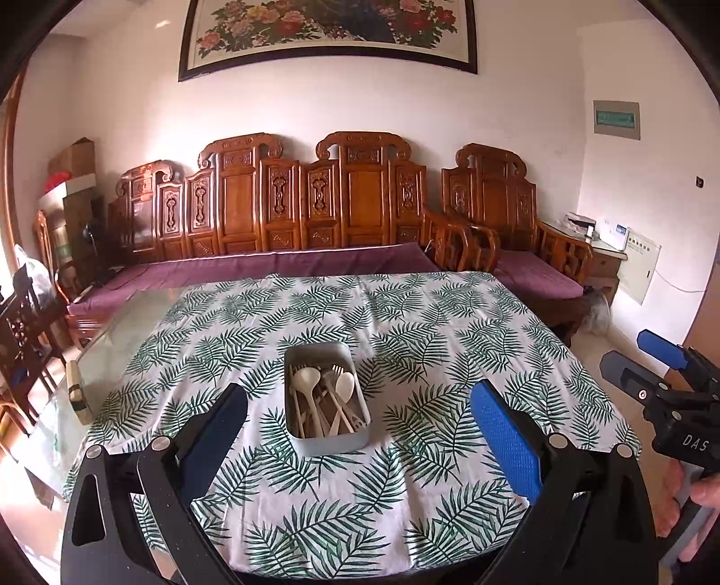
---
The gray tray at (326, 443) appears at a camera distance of 1.1 feet.
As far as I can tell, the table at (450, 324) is 2.2 feet from the camera.
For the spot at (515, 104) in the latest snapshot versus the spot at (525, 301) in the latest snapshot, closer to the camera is the spot at (525, 301) in the latest snapshot.
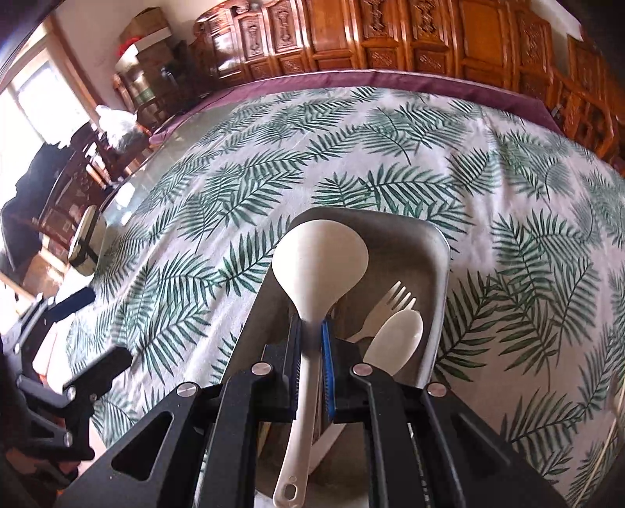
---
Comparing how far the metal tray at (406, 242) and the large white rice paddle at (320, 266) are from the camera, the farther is the metal tray.
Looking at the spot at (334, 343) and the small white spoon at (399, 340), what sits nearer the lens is the spot at (334, 343).
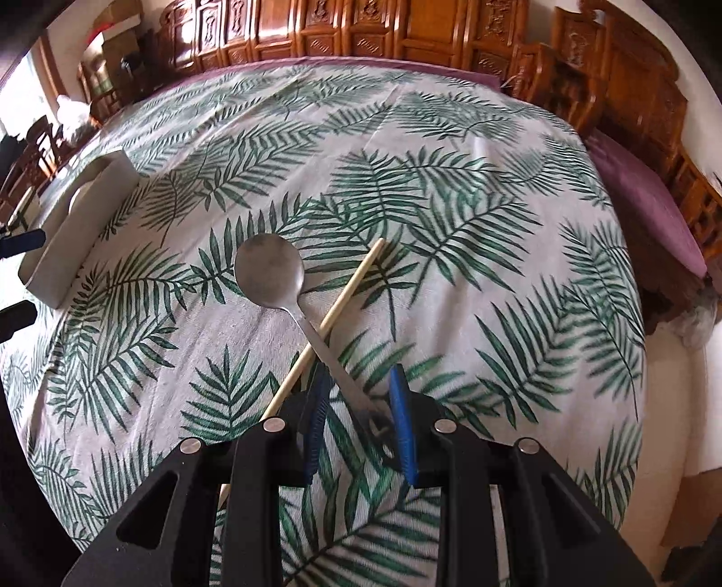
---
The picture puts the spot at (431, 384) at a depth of 0.5 feet.
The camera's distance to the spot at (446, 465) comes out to 0.2 feet.
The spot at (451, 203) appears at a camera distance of 0.7 feet.
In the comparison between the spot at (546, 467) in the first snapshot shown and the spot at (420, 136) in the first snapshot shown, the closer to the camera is the spot at (546, 467) in the first snapshot shown.
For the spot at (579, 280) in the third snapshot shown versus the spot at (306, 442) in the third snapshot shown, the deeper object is the spot at (579, 280) in the third snapshot shown.
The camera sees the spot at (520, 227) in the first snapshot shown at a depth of 5.0 feet.
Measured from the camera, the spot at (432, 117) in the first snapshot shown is 4.3 feet away.
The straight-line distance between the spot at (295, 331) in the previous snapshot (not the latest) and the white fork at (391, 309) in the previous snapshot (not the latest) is 0.3 feet.
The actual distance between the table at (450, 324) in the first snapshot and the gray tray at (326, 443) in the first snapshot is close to 1.5 feet.
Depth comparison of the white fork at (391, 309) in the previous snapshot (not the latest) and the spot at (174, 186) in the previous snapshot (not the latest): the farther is the spot at (174, 186) in the previous snapshot (not the latest).
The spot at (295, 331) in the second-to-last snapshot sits 0.3 feet from the camera.
